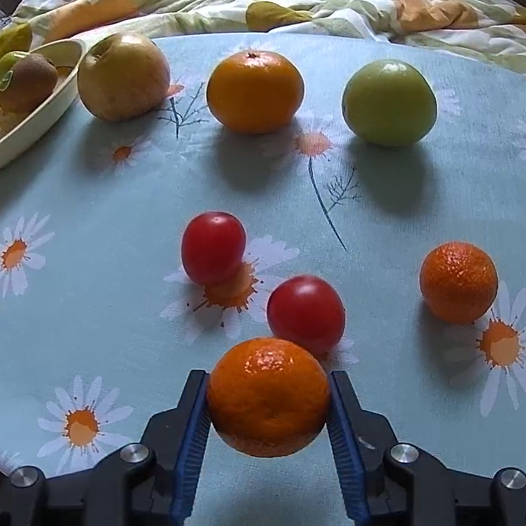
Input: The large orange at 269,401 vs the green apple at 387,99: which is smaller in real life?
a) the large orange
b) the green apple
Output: a)
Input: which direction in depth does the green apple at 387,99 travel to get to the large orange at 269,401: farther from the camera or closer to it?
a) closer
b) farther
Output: a)
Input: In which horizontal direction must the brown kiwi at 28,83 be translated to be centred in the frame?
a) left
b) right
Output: b)
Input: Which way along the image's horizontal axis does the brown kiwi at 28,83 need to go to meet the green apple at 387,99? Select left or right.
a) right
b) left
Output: a)
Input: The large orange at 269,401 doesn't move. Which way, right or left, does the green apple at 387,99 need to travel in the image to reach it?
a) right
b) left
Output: b)
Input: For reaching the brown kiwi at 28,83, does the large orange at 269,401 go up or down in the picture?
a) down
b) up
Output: b)
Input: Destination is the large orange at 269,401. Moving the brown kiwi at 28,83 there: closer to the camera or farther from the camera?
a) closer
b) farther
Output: a)
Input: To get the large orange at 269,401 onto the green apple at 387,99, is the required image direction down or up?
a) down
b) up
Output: b)
